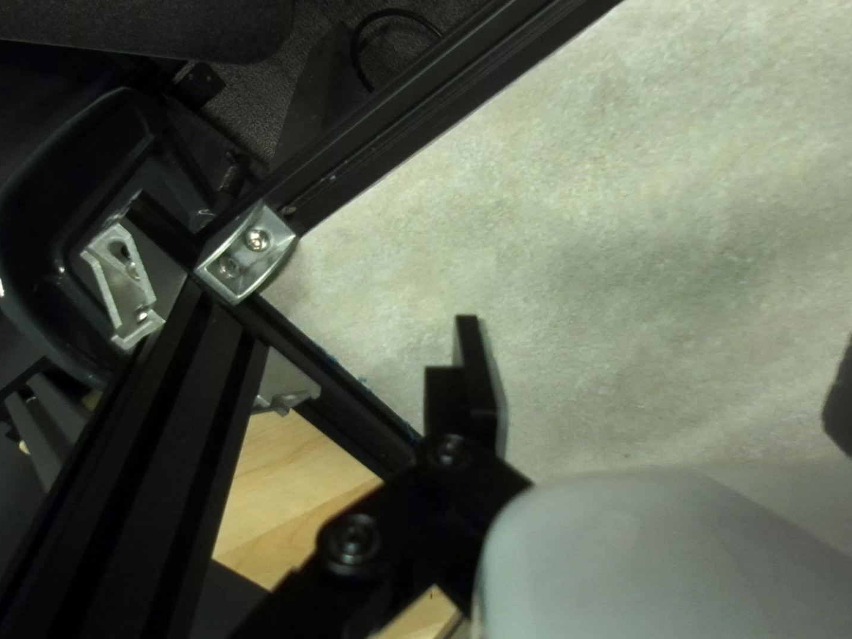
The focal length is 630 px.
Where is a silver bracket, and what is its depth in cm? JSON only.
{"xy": [247, 251], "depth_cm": 22.6}
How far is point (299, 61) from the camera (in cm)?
107.7
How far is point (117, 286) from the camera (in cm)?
20.6
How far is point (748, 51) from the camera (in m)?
0.193
